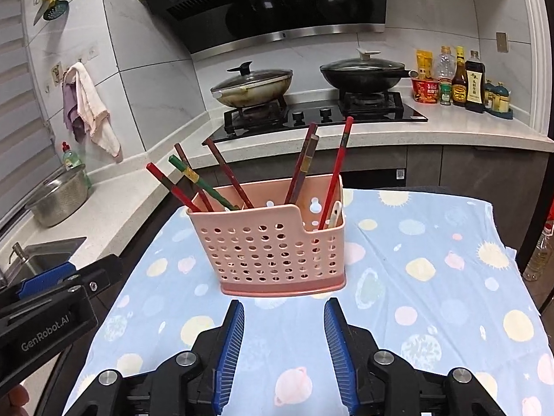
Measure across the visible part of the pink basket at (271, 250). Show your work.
Actual span ≈ 17.8 cm
Opposite edges: (203, 247), (343, 230)
Apparent span = √((343 - 203)² + (247 - 230)²) = 141 px
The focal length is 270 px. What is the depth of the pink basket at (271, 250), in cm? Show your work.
Distance from the camera = focal length · actual span / apparent span = 270 · 17.8 / 141 = 34.1 cm
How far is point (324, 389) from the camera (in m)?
0.26
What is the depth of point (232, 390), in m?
0.27
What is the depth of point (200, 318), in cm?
36.2
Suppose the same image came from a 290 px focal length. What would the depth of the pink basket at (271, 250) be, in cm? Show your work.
Distance from the camera = focal length · actual span / apparent span = 290 · 17.8 / 141 = 36.6 cm
